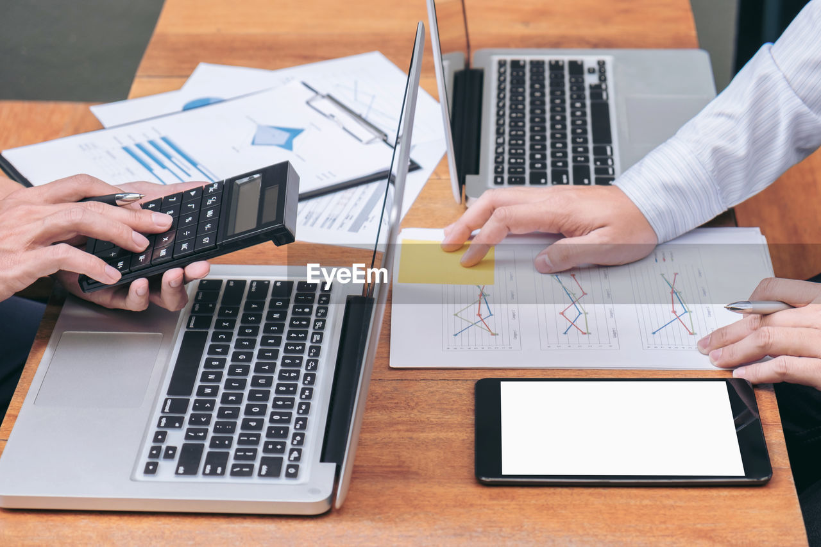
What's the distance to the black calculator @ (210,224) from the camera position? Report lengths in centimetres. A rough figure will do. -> 74 cm
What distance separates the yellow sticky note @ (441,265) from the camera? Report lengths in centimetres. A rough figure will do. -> 82 cm
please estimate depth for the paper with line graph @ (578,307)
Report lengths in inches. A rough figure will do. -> 31 in
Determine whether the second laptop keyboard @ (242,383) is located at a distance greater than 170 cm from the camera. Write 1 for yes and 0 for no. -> 0
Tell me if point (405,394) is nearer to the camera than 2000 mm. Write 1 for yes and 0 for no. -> 1
